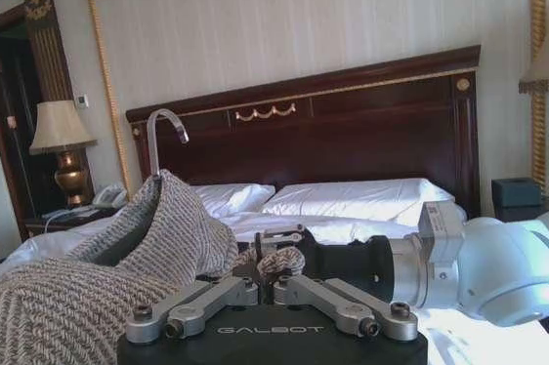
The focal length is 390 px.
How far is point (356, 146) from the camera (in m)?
1.857
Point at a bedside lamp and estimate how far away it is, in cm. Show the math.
Position in the image: (62, 134)
Endpoints: (57, 184), (68, 101)
Size in pixels = √((68 - 57)² + (184 - 101)²) = 84 px
Actual size ≈ 57.0 cm
Depth = focal length · actual size / size in pixels = 390 · 57.0 / 84 = 264.6 cm
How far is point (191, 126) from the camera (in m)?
2.295
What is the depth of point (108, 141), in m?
2.739
